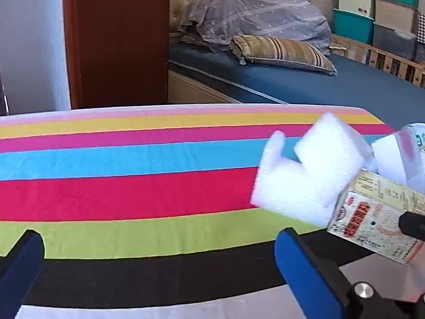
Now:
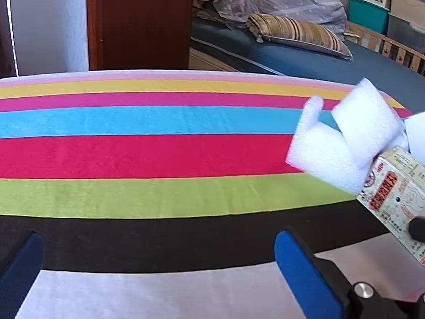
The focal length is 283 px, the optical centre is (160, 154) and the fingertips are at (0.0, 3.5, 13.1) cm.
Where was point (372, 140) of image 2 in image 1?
[336, 178]
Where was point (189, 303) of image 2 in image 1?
out of view
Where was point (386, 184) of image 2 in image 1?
[359, 213]
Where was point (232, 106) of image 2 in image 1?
[198, 142]
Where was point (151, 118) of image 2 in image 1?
[116, 159]
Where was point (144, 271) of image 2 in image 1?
[96, 307]
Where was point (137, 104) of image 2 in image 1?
[105, 145]
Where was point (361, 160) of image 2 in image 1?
[326, 198]
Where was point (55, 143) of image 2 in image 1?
[28, 186]
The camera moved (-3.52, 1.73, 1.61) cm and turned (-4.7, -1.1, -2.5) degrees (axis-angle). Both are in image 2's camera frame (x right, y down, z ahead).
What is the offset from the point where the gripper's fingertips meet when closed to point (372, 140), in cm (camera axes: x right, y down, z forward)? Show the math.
Match in image 1: (336, 178)
Lens distortion: too large to triangulate
Depth by eye ≈ 18.6 cm
Right of the camera ≈ 17.8 cm
Down from the camera ≈ -1.1 cm
From the fingertips = (right, down, depth) - fingertips = (17.8, -1.1, 18.6) - (0.0, 3.5, 13.1) = (17.8, -4.6, 5.5) cm
Would closing now pinch that exact spot? no
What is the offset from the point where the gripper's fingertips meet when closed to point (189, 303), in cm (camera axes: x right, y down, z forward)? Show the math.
Match in image 1: out of view, so can't triangulate
Depth by eye ≈ 14.9 cm
Right of the camera ≈ 1.7 cm
Down from the camera ≈ 8.8 cm
From the fingertips = (right, down, depth) - fingertips = (1.7, 8.8, 14.9) - (0.0, 3.5, 13.1) = (1.7, 5.3, 1.8) cm
Would closing now pinch that exact spot? no
